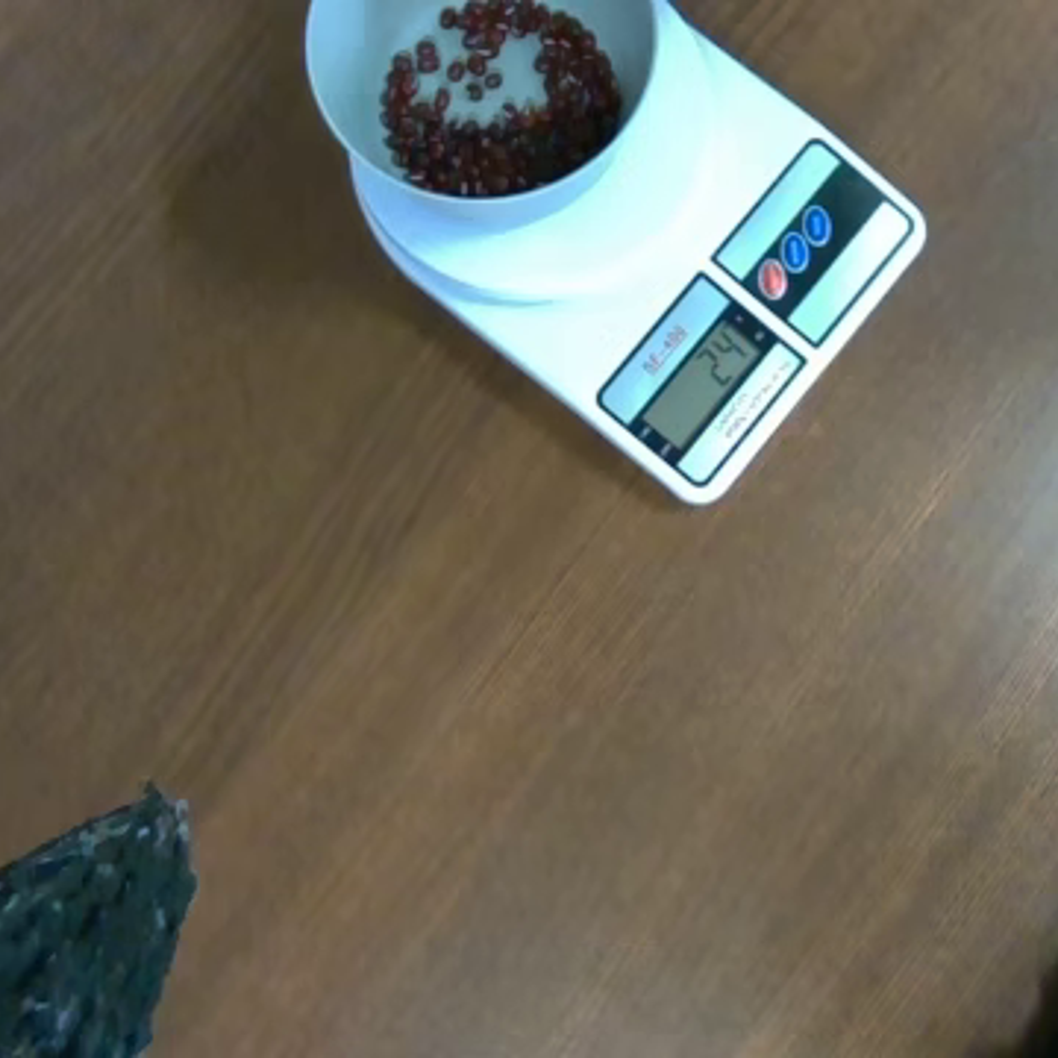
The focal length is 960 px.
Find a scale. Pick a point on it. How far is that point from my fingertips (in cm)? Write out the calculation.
Where the fingertips would meet: at (638, 867), depth ≈ 9.5 cm
Scale: at (677, 295), depth ≈ 37.7 cm
Forward = object depth - fingertip depth = 37.7 - 9.5 = 28.2 cm
Right of the fingertips ≈ 1.2 cm
Down from the fingertips ≈ -12.6 cm
Straight-line distance = sqrt(forward^2 + right^2 + down^2) = sqrt(28.2^2 + 1.2^2 + (-12.6)^2) = 30.9 cm
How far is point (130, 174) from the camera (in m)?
0.41
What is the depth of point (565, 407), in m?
0.40
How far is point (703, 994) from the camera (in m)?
0.37
